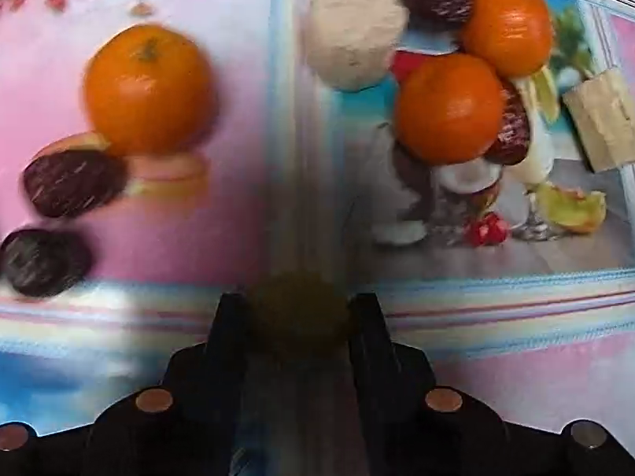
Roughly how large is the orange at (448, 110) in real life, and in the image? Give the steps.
Actual span ≈ 3.2 cm
Endpoints: (448, 54), (448, 164)
Span in pixels = 164 - 54 = 110 px
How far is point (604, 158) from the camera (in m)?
0.151
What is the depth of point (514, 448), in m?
0.068
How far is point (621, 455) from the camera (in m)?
0.057
